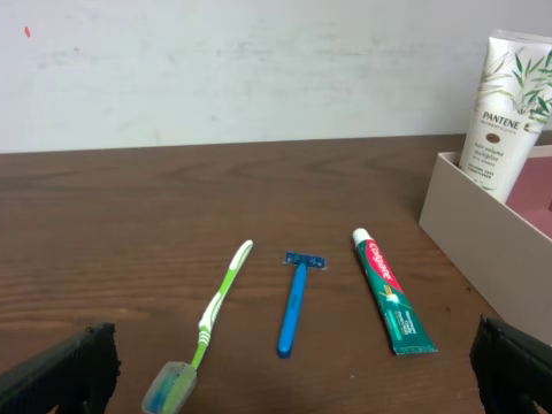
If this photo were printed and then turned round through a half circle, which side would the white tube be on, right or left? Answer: Left.
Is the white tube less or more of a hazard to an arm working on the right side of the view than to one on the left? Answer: More.
